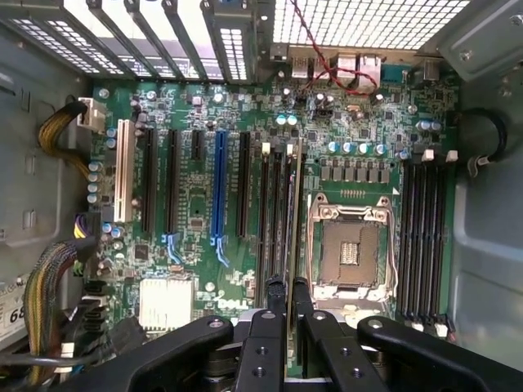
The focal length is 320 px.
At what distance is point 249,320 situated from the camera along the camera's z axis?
0.12 m

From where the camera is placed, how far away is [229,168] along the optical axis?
0.28 metres

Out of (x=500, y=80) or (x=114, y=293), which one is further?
(x=114, y=293)

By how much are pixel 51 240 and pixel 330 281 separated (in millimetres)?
229

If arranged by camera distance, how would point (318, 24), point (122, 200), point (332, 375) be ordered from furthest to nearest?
point (122, 200)
point (318, 24)
point (332, 375)

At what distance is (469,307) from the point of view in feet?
0.85

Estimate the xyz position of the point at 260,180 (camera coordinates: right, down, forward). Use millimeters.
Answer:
(-1, -17, 281)

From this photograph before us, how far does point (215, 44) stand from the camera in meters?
0.20

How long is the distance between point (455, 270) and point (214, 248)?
0.21 m

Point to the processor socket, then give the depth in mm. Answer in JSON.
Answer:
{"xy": [352, 252], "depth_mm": 281}

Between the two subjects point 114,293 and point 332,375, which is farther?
point 114,293

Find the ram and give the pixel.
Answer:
[294,213]

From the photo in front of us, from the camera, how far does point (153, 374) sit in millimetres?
80

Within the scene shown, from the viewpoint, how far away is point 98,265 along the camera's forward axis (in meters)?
0.27

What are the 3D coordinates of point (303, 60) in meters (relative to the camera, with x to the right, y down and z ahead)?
(0.035, -0.114, 0.263)

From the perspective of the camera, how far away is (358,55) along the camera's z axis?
25.2cm

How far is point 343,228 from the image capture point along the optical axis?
0.920 ft

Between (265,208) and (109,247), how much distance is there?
0.14 meters

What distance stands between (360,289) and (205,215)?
0.15m
